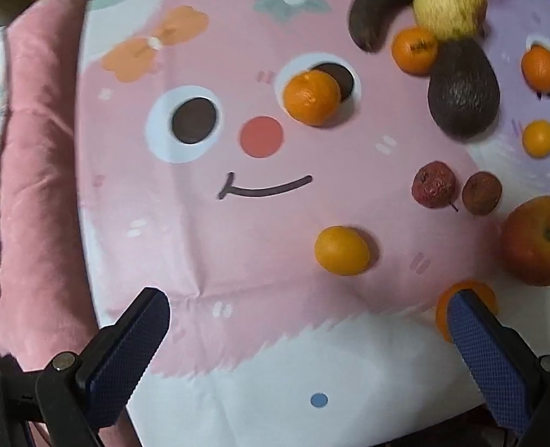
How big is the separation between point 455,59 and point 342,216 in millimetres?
142

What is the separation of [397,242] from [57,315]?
452 mm

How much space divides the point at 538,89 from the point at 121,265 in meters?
0.395

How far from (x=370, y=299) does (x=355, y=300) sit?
0.035ft

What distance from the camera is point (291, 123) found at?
0.243 meters

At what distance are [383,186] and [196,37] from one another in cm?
21.0

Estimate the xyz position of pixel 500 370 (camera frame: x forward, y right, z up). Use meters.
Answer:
(0.068, 0.058, -0.041)

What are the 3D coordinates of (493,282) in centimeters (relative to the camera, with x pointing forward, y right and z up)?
(21.4, 16.6, -4.9)

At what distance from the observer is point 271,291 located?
23.0 centimetres

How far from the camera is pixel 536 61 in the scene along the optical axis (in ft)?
0.650

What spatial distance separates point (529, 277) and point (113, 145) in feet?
1.113

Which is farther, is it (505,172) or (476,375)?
(505,172)

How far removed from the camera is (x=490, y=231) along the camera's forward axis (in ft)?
0.716

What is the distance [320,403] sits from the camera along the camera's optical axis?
0.217 m

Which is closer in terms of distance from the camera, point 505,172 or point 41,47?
point 505,172

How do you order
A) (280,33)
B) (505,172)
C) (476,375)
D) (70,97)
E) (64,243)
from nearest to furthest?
(476,375) → (505,172) → (280,33) → (64,243) → (70,97)

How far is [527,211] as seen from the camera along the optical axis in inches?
7.11

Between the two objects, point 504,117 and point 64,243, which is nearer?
point 504,117

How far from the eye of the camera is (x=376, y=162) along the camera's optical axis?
0.233 m

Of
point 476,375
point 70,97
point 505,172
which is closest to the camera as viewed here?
point 476,375

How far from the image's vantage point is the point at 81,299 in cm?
43.0

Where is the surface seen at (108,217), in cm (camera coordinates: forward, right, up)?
(24.9, -13.7, 0.3)

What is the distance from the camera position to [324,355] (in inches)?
8.71
